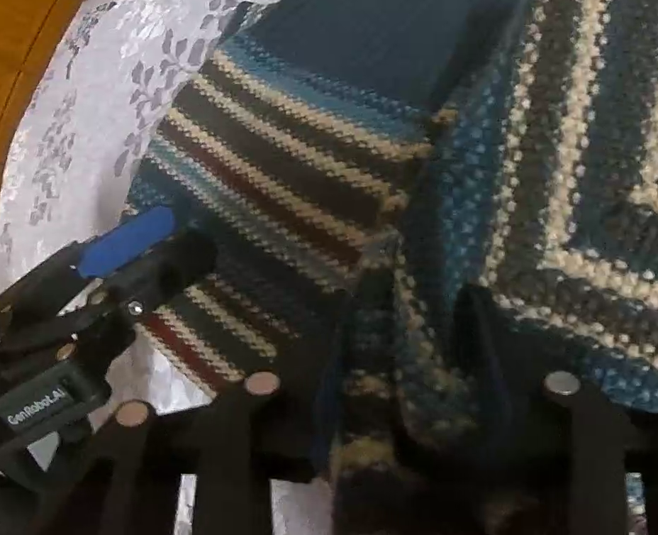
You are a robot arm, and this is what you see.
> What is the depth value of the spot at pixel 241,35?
About 23.5 cm.
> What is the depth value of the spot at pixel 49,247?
About 44.7 cm.
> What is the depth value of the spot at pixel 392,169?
About 17.8 cm.
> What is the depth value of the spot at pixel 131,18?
About 44.1 cm.
